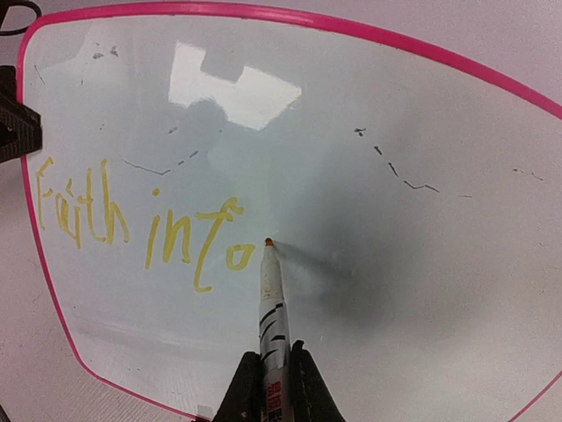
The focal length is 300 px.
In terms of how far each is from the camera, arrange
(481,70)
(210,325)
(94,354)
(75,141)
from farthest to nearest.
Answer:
1. (94,354)
2. (210,325)
3. (75,141)
4. (481,70)

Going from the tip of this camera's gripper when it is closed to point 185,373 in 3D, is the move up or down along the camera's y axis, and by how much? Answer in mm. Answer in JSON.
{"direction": "down", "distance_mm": 64}

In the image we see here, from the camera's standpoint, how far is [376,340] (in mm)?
151

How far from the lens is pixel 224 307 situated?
0.156 m

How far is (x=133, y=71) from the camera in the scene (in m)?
0.110

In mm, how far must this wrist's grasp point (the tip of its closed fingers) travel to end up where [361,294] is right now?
62

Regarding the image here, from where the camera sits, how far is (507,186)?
0.106 metres

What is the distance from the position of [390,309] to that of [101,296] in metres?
0.175

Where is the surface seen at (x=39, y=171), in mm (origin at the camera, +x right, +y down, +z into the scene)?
(-138, -25, 140)

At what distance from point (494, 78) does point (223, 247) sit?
13.9 centimetres

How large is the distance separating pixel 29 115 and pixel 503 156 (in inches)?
9.19

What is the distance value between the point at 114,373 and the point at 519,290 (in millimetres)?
308

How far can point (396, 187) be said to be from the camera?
115 mm

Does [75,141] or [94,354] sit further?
[94,354]

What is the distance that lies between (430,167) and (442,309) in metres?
0.078

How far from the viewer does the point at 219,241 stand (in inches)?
5.45

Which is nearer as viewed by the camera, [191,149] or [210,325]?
[191,149]

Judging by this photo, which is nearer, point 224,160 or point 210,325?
point 224,160

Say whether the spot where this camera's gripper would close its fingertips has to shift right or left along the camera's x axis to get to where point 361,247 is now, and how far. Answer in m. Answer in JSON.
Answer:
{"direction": "right", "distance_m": 0.036}

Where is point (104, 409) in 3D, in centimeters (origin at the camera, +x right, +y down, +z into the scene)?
(-17.7, 20.3, 23.6)

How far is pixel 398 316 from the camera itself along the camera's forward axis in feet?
0.468

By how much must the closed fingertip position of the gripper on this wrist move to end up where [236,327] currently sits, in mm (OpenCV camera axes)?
(-23, 13, 67)

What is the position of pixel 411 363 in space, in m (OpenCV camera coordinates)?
(0.084, 0.091, 0.157)

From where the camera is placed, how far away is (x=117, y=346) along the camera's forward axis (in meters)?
0.195

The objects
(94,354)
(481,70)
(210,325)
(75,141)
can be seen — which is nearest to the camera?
(481,70)

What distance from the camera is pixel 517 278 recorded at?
124 millimetres

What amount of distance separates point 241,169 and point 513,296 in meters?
0.161
